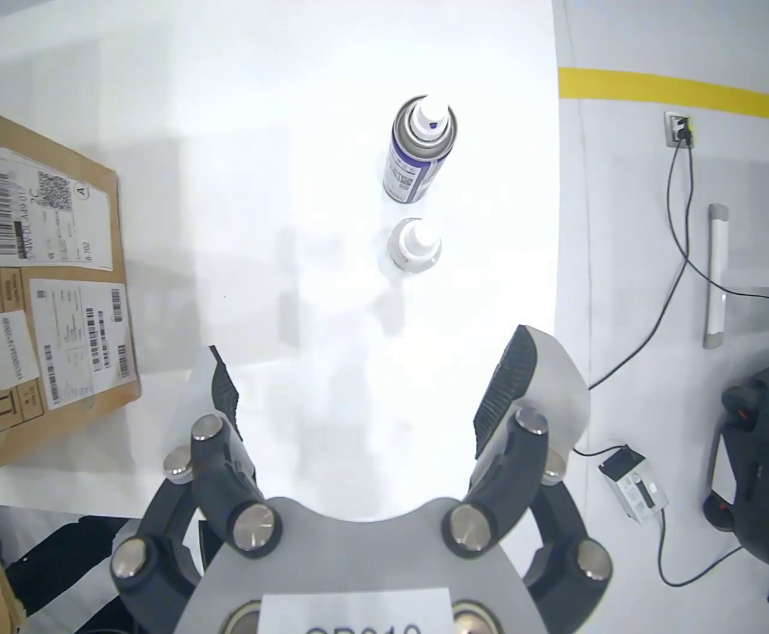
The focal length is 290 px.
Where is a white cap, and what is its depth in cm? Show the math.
Location: (431, 113)
Edge pixels: (412, 110), (446, 127)
Apparent size = √((446 − 412)² + (127 − 110)²) = 38 px
True size ≈ 2.3 cm
Depth = focal length × true size / apparent size = 290 × 2.3 / 38 = 17.6 cm
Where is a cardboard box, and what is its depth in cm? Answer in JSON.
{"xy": [65, 324], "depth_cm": 21.7}
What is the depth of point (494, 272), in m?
0.290
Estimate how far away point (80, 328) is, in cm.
23.2
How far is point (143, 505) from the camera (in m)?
0.307
